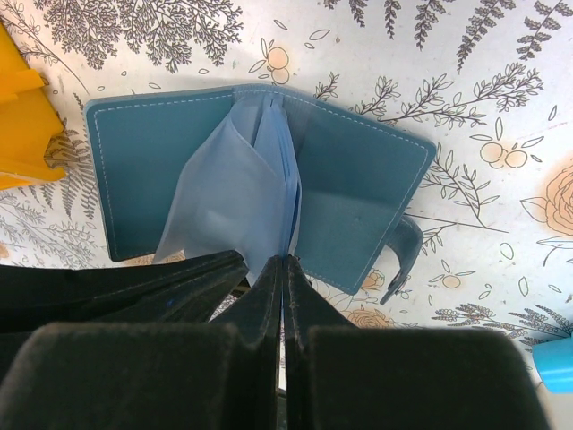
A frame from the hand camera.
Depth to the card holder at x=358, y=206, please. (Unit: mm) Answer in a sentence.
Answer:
The card holder at x=358, y=206 sits about 179 millimetres away.
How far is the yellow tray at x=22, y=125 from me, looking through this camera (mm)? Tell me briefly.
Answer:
Somewhere near 202 millimetres.
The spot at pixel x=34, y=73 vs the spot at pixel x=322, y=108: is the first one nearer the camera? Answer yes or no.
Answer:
no
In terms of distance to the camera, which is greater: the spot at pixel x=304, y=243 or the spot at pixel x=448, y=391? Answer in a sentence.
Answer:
It's the spot at pixel x=304, y=243.
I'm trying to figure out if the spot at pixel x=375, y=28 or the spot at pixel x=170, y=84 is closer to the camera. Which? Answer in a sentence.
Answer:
The spot at pixel x=375, y=28 is the nearer one.
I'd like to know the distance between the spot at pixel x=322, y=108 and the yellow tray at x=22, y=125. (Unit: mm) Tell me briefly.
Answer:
Approximately 175 millimetres.
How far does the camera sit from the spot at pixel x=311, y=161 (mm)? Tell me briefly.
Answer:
Close to 175 millimetres.
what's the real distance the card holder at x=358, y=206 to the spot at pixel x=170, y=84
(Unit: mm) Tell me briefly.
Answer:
Around 119 millimetres.
